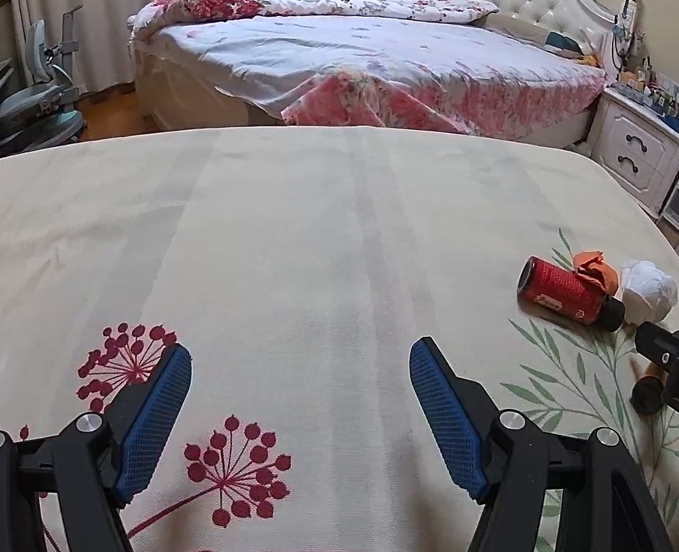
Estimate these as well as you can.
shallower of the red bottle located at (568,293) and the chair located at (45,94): the red bottle
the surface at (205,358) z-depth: 0.15 m
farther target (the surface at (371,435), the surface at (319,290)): the surface at (319,290)
